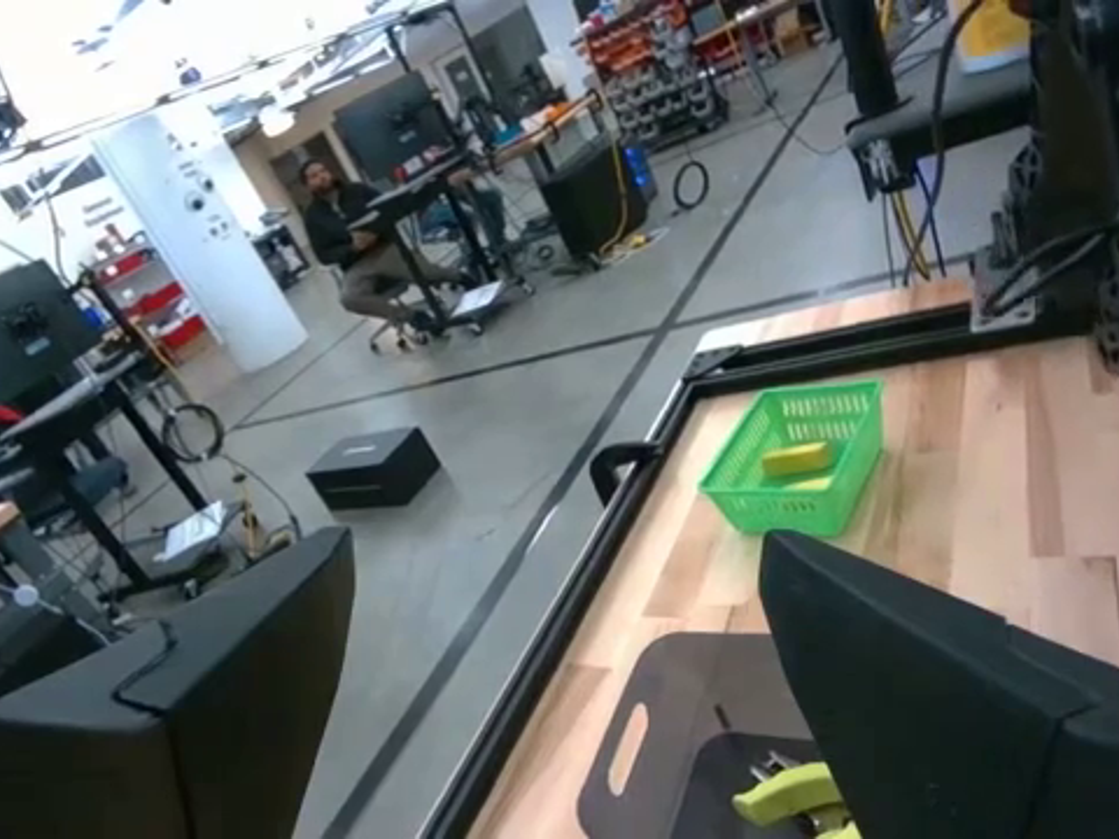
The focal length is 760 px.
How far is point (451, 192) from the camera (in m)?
4.008
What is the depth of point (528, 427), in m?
2.963
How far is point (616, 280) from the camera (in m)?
3.875
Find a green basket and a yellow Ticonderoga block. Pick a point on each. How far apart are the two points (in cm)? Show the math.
Green basket: at (826, 411), depth ~ 66.2 cm
Yellow Ticonderoga block: at (800, 457), depth ~ 61.4 cm
Offset across the image ~ 5.8 cm
Depth offset = 66.2 - 61.4 = 4.8 cm
Distance = sqrt(offset across the image**2 + depth offset**2) = sqrt(5.8**2 + 4.8**2) = 7.5 cm
